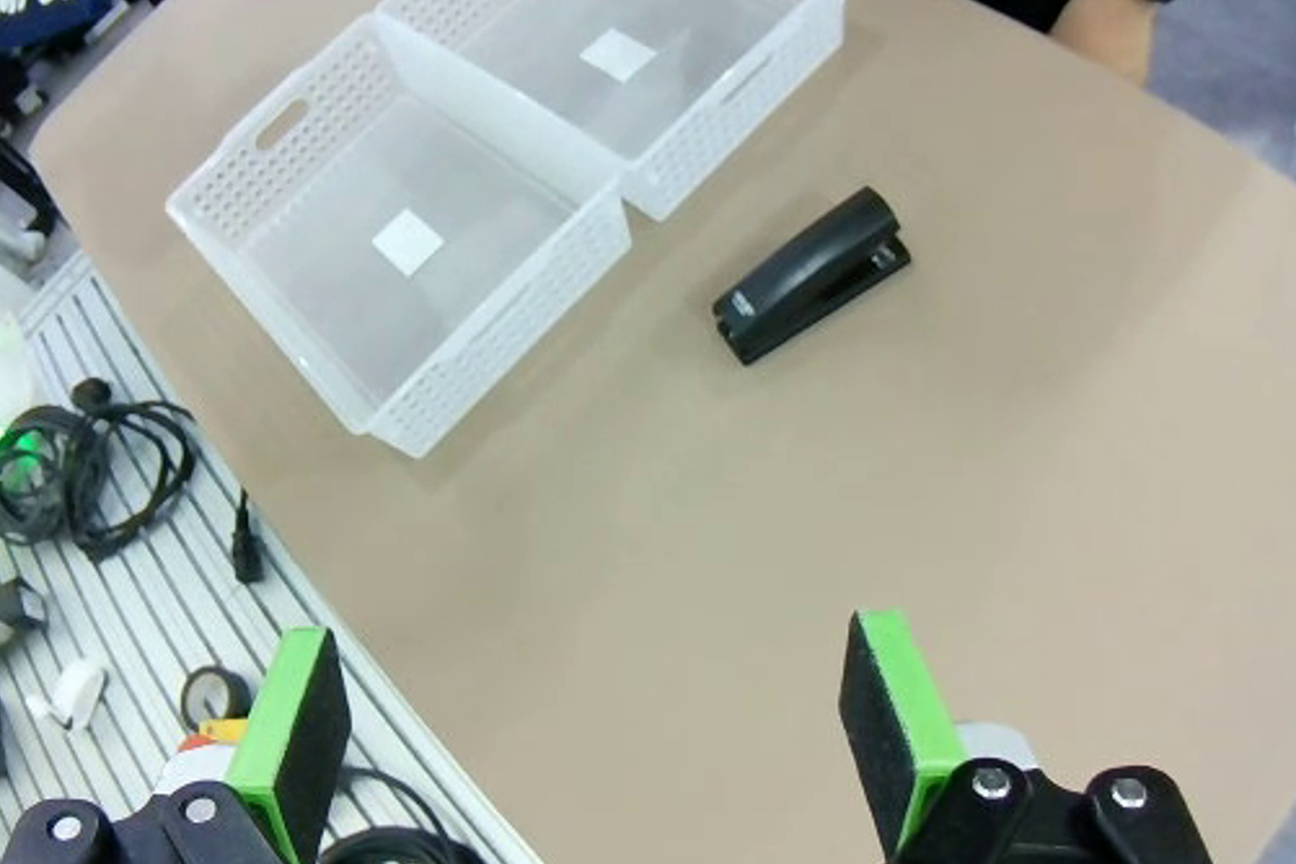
I need the length of the black stapler at (x=847, y=252). Use mm.
Answer:
115
Estimate how far from the lens the black stapler at (x=847, y=252) is. Use mm.
Answer:
493
